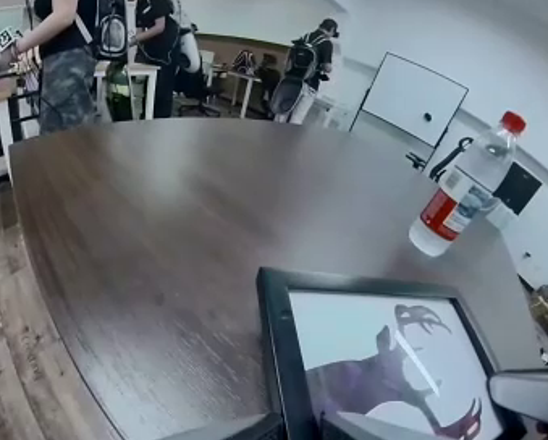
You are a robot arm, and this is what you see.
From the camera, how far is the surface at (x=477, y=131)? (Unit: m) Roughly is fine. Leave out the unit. 2.60
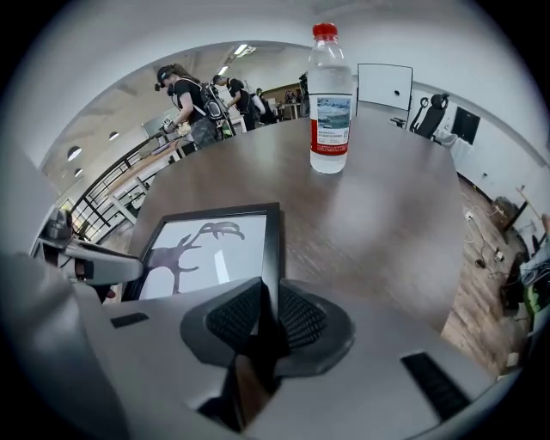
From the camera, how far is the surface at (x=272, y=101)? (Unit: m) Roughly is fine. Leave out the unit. 3.78
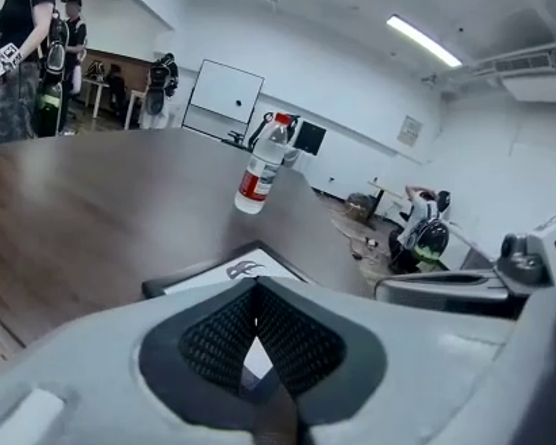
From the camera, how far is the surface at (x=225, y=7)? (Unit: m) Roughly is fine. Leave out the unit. 2.35
